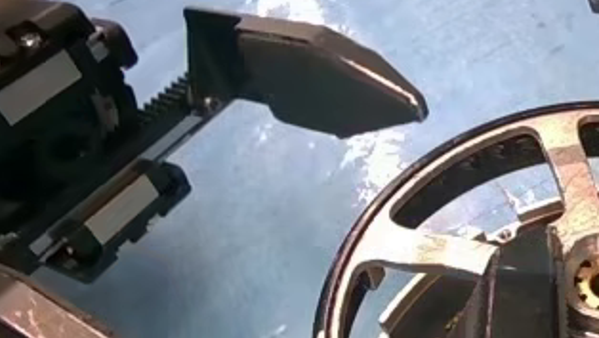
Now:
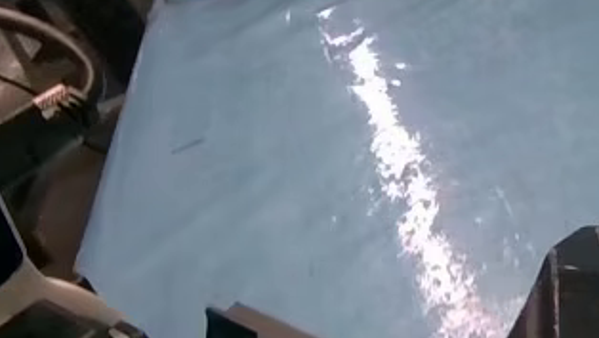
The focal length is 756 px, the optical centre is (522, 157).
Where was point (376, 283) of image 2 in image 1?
hidden
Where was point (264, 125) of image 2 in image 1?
out of view
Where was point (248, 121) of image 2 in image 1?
out of view
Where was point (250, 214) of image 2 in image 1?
hidden
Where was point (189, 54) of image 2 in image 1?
out of view
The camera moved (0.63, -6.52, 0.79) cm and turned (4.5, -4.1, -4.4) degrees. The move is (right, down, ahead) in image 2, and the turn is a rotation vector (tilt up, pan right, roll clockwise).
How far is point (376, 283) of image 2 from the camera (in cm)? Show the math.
In image 1: hidden, so can't triangulate
Depth ~ 30.0 cm
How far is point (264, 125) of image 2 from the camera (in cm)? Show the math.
In image 1: out of view, so can't triangulate
Depth ~ 43.3 cm
